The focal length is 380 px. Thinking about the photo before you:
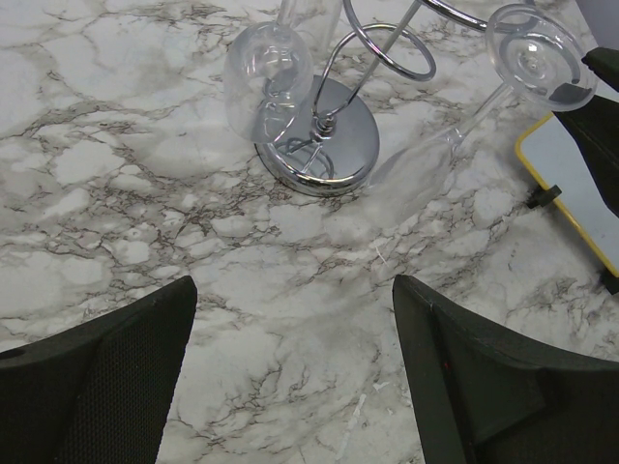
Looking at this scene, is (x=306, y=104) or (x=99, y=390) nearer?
(x=99, y=390)

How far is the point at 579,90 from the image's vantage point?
0.202 meters

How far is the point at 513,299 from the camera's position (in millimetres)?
456

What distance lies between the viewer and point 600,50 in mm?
183

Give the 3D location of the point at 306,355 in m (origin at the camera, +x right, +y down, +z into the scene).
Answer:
(-0.007, 0.112, 0.361)

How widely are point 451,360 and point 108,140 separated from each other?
374mm

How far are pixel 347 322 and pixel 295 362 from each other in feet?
0.216

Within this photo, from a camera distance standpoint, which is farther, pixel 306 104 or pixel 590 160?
pixel 306 104

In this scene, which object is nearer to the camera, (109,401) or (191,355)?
(109,401)

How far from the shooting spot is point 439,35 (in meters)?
0.551

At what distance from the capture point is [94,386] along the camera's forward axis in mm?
78

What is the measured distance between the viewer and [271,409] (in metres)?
0.338

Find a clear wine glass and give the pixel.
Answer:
[455,135]

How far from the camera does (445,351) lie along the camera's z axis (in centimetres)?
9.4

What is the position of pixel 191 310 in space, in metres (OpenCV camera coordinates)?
(-0.046, 0.028, 0.143)

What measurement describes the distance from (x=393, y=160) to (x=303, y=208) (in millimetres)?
135

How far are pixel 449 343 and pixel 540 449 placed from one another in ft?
0.104

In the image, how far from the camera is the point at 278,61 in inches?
10.91
